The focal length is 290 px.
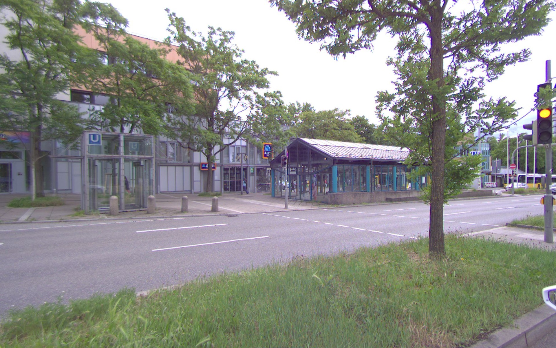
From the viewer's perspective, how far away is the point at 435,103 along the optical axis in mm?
3946

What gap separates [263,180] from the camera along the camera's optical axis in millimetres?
39069

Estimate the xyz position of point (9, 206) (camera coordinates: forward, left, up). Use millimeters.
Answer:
(13898, 13215, -1394)

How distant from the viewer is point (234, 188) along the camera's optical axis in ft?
106

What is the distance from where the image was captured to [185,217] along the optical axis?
1196 centimetres

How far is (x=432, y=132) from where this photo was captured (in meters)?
4.27

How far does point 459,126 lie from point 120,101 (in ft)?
51.3

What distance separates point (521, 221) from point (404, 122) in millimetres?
6660

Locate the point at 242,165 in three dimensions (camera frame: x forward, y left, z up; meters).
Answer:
(33.34, 4.37, 1.19)

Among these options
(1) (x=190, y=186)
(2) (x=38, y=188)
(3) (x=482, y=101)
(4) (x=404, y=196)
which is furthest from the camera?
(1) (x=190, y=186)

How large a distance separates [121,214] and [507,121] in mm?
12933

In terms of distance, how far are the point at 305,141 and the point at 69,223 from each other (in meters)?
14.7

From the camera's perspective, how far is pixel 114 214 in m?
12.1

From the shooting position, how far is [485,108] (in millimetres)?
4568

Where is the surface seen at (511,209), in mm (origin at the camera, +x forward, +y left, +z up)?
(13925, -11311, -1557)

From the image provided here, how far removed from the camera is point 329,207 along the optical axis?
16414mm

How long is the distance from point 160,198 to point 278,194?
9.65 m

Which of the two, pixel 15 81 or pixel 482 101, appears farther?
pixel 15 81

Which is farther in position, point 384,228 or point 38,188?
point 38,188

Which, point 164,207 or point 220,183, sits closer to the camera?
point 164,207

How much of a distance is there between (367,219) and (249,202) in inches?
363

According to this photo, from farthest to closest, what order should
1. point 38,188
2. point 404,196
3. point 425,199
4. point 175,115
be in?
point 175,115 > point 404,196 > point 38,188 > point 425,199

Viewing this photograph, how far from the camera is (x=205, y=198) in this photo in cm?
2047
